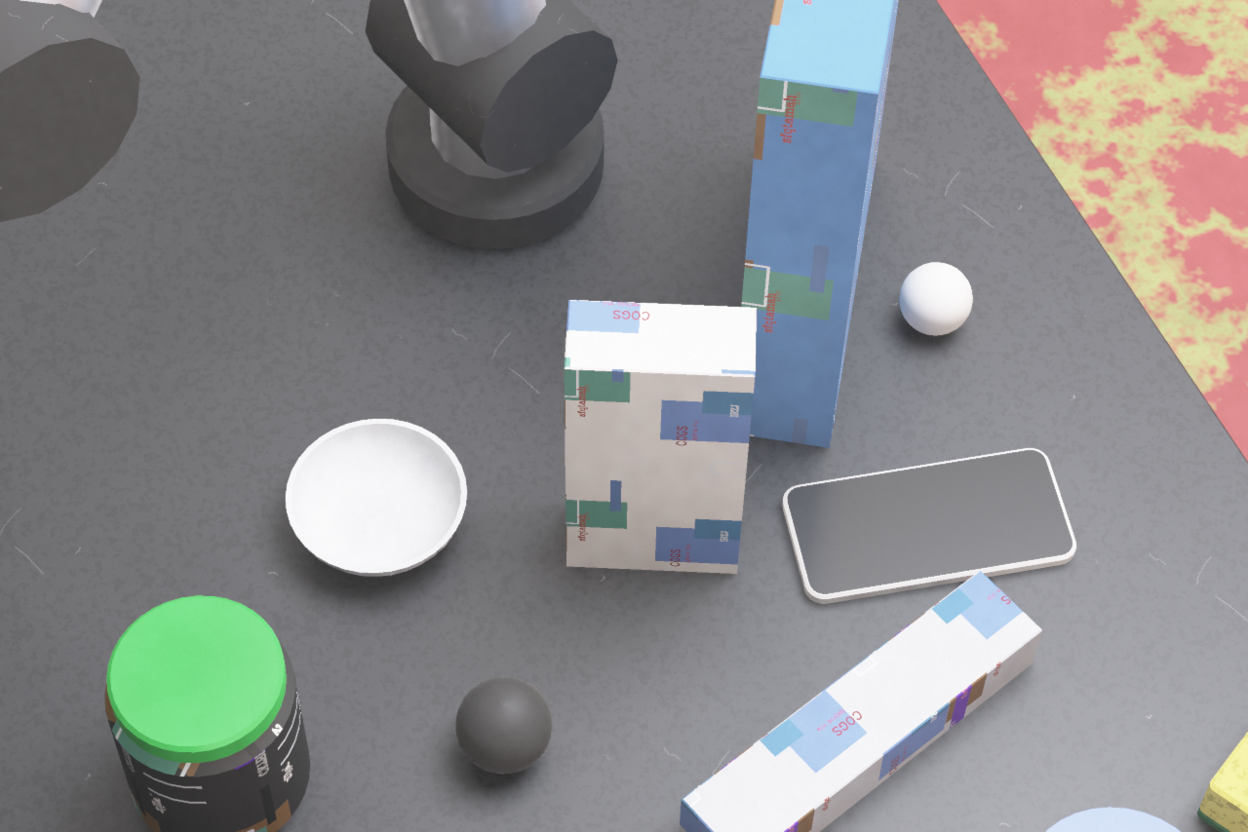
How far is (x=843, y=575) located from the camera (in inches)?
56.32

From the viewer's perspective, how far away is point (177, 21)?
1642 mm

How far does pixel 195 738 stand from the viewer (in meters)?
1.261

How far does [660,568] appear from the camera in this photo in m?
1.437

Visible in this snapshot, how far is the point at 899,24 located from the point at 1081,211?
103.7 cm

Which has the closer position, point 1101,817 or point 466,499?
point 1101,817

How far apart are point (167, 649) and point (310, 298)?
0.997ft

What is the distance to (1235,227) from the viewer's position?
2.638m

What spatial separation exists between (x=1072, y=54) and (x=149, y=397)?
58.39 inches

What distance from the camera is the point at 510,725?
1.340 meters

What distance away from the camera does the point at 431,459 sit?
4.784 feet

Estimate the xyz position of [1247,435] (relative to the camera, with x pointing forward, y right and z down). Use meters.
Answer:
(2.509, 0.565, 0.018)

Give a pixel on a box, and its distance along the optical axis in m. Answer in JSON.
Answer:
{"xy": [656, 434], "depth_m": 1.330}

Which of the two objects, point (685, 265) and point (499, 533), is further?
point (685, 265)

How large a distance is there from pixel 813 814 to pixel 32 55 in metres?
0.525

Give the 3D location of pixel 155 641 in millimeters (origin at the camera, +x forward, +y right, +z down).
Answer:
(1289, -218, 105)

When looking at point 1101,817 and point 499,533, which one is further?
point 499,533

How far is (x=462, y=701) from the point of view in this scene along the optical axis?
4.460ft
